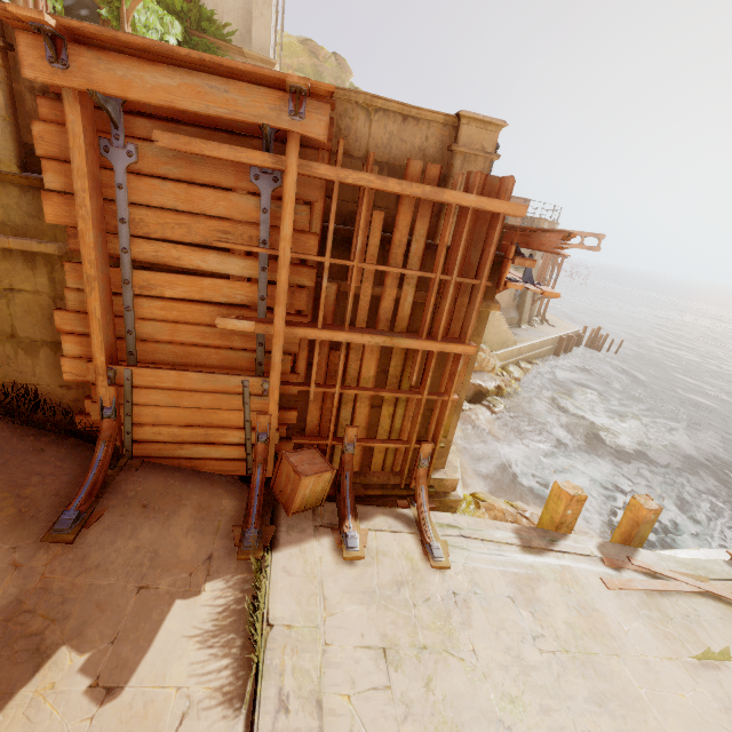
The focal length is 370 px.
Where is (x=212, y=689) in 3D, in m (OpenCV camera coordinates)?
(-1.26, 2.65, 3.00)

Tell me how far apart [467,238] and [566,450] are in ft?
42.1

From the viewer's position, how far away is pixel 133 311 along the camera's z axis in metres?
4.43

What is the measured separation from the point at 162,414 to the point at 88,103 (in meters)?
3.39

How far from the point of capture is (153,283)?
437 cm

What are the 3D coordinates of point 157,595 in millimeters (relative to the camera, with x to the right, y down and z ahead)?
(-2038, 2239, 3574)

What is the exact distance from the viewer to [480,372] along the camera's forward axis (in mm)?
16812

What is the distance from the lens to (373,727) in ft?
10.3

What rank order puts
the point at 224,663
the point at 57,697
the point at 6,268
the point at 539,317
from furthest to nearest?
the point at 539,317 → the point at 6,268 → the point at 224,663 → the point at 57,697

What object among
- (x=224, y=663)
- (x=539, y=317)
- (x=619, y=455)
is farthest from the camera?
(x=539, y=317)

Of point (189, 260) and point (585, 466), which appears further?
point (585, 466)

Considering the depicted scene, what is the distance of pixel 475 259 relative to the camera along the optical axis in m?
4.95

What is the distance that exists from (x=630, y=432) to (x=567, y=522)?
13.1 meters

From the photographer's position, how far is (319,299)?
15.7ft

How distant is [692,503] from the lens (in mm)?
12984

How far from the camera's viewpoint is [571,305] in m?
59.8

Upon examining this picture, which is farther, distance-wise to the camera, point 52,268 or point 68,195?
point 52,268

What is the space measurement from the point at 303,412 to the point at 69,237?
3.50 metres

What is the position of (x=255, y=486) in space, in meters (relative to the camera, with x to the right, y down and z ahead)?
(-1.46, 1.59, 4.84)

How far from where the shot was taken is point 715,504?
13281 mm

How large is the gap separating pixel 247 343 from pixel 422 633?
13.2 feet

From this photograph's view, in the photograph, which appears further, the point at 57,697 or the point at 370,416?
the point at 370,416

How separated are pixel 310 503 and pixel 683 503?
47.6ft
